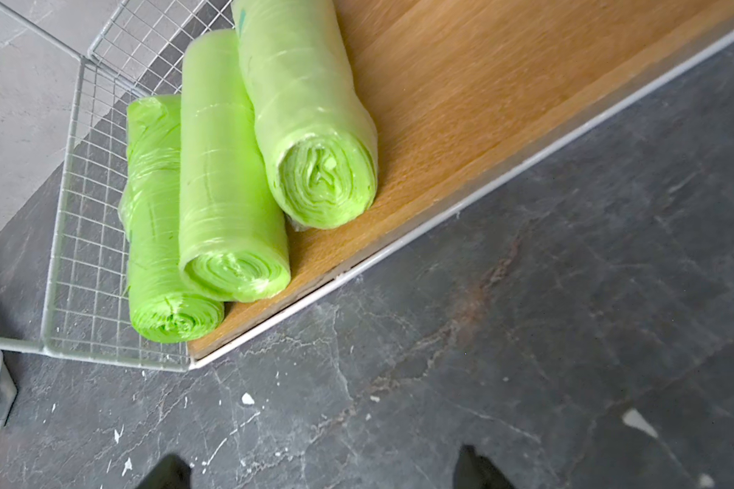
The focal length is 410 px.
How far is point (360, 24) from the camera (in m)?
0.214
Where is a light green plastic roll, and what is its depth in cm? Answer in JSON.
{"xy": [316, 128], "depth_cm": 14.4}
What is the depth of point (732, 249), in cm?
11.2
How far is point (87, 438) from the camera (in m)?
0.292
